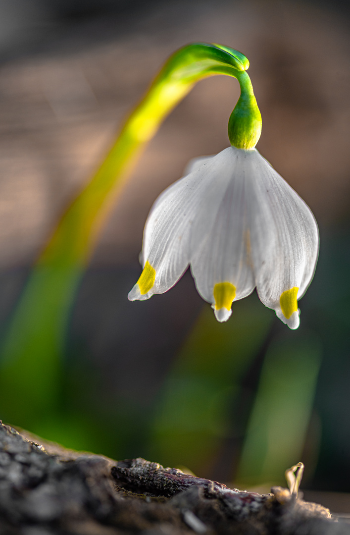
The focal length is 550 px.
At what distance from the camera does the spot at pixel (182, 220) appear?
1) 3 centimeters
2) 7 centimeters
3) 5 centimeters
2
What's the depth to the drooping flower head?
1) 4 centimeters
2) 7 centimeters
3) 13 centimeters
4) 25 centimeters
2
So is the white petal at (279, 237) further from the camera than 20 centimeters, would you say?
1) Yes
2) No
2
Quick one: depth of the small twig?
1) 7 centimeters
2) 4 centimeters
1
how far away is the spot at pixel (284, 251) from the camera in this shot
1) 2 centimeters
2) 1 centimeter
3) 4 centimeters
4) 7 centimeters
4
